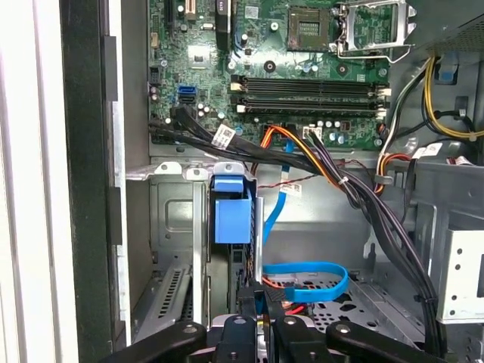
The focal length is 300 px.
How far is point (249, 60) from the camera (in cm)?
30.1
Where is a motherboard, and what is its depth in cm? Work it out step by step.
Position in the image: (254, 64)
Opposite edges: (149, 74), (388, 74)
Apparent span = 388 - 149 = 239 px
True span ≈ 24.4 cm
Depth = focal length · true span / apparent span = 300 · 24.4 / 239 = 30.6 cm
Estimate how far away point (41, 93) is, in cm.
14.6
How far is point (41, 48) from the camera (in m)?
0.143
